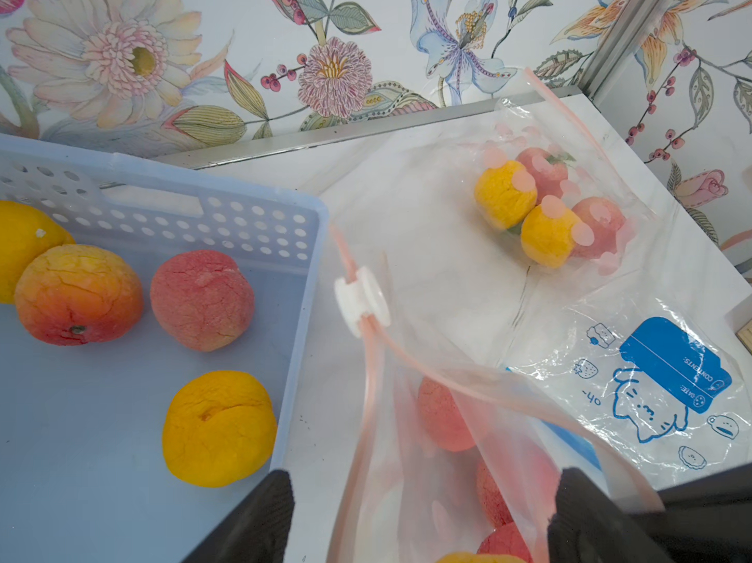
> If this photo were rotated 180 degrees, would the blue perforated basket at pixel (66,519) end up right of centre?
yes
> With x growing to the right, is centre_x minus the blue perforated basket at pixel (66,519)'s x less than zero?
no
